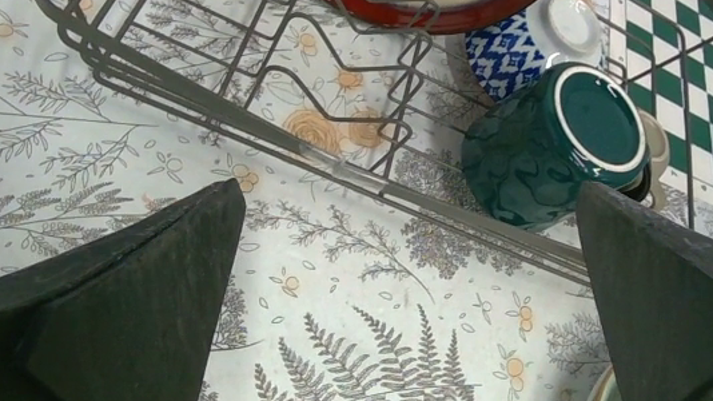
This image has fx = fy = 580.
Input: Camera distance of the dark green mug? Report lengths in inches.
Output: 12.5 inches
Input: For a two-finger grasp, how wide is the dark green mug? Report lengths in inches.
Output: 3.1 inches
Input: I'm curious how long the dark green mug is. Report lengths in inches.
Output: 4.4 inches
